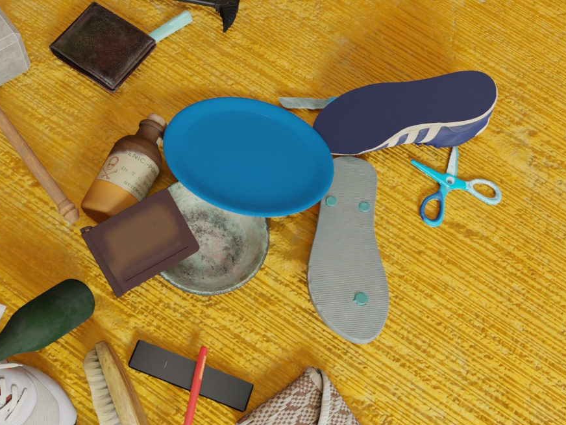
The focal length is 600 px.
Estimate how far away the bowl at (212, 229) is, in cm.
75.7
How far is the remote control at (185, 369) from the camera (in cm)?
71.5
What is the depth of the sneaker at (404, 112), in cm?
82.3
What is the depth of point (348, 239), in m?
0.743
